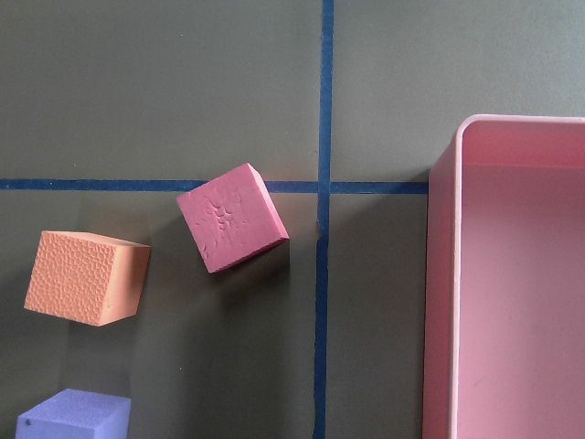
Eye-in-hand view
(1) need distance point (x=279, y=200) to point (x=11, y=32)
(in millimetres) A rough figure will do.
Solution: 299 millimeters.
(2) how far point (x=14, y=158) from point (x=542, y=21)
(in millimetres) A rough figure will do.
Solution: 480 millimeters.
(3) I need to know: is point (x=14, y=158) over 230 millimeters from the camera?
Solution: Yes.
(4) Camera-to-point (x=11, y=32) range in millimetres? A rough figure will do.
Solution: 393 millimeters.
